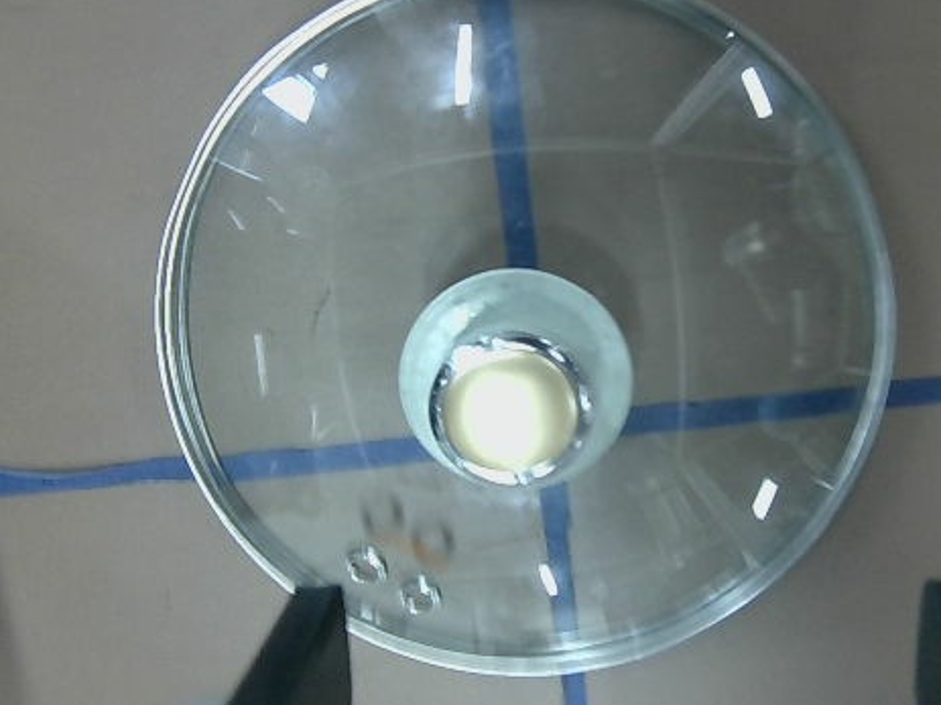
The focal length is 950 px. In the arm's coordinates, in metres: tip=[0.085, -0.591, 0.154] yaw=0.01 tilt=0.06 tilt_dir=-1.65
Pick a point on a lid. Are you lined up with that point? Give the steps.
Lid: at (527, 303)
Where the gripper would land: (615, 401)
Gap right in the image ≈ -0.025 m
Gap up in the image ≈ 0.027 m
Image right, in the arm's axes = (cos(yaw), sin(yaw)) = (cos(0.01), sin(0.01)) = (1.000, 0.010)
Image up, in the arm's axes = (-sin(yaw), cos(yaw)) = (-0.010, 1.000)
Move = gap right · image right + gap up · image up = -0.025 · (1.000, 0.010) + 0.027 · (-0.010, 1.000) = (-0.025, 0.027) m
New position = tip + move = (0.085, -0.591) + (-0.025, 0.027) = (0.060, -0.564) m
Distance to move = √((-0.025)² + 0.027²) = 0.037 m
Lined up (within 0.02 m)? 0.037 ≥ 0.02, so no
